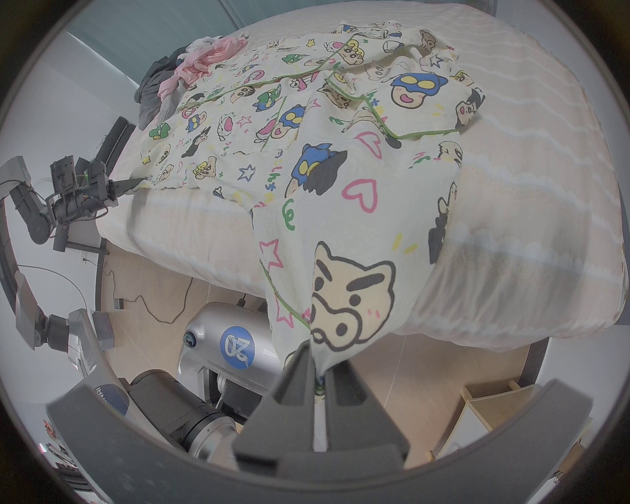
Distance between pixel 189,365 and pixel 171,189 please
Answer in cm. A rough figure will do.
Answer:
Just about 48cm.
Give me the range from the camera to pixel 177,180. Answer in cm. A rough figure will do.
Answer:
I'd estimate 21cm.
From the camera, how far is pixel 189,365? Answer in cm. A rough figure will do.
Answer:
That's 37cm.
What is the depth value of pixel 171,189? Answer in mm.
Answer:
Around 211mm.
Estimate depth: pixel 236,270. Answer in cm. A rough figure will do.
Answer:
The depth is 17cm.
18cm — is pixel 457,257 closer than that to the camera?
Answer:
yes
